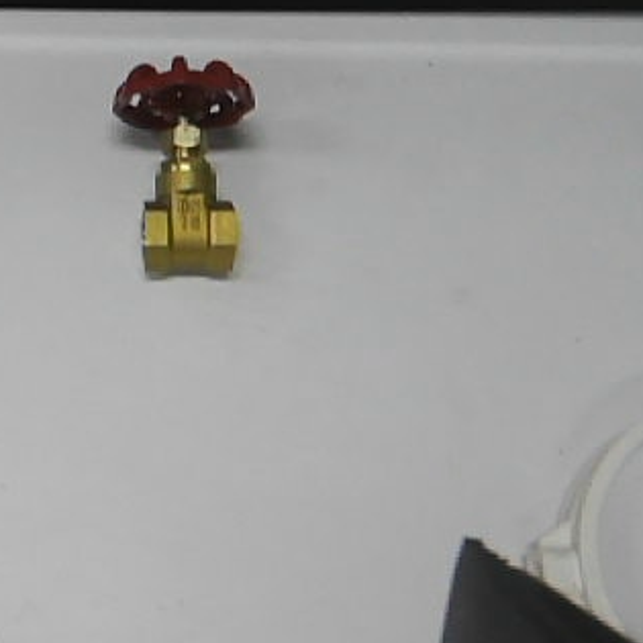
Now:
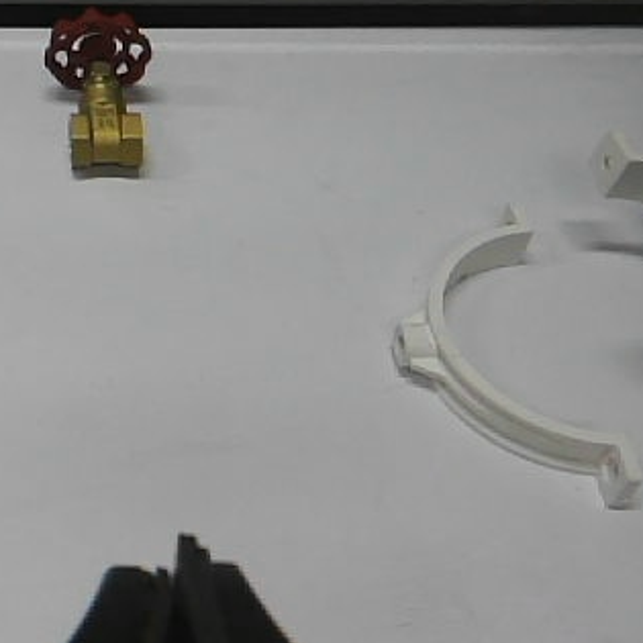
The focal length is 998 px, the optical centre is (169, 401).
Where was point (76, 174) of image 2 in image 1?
[149, 275]
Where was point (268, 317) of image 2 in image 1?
[377, 512]
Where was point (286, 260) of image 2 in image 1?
[405, 419]
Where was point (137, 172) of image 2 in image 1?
[226, 274]
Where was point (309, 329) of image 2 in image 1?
[426, 533]
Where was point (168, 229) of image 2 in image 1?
[260, 366]
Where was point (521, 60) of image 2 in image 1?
out of view
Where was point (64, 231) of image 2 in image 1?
[131, 367]
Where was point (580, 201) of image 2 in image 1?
out of view
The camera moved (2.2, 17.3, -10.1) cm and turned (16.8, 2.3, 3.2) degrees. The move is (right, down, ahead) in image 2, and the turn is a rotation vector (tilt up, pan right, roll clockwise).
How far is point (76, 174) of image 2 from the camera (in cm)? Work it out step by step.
In image 1: (149, 275)
Lens distortion: small
Corrected for the turn = (149, 275) rotated by (-16.8, -2.3, -3.2) degrees = (110, 572)
Parallax in y = 572 - 174 = 398 px
Pixels from centre = 572 - 401 = 171 px
Depth = (focal length · move down - pixels from centre · move ahead) / parallax = (998 · 17.3 - 171 · (-10.1)) / 398 = (17265.4 - (-1727.1)) / 398 = 18992.5 / 398 = 47.7 cm
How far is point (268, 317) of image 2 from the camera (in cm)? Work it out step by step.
In image 1: (377, 512)
Lens distortion: small
Corrected for the turn = (377, 512) rotated by (-16.8, -2.3, -3.2) degrees = (365, 813)
Parallax in y = 813 - 317 = 496 px
Pixels from centre = 813 - 401 = 412 px
Depth = (focal length · move down - pixels from centre · move ahead) / parallax = (998 · 17.3 - 412 · (-10.1)) / 496 = (17265.4 - (-4161.2)) / 496 = 21426.6 / 496 = 43.2 cm
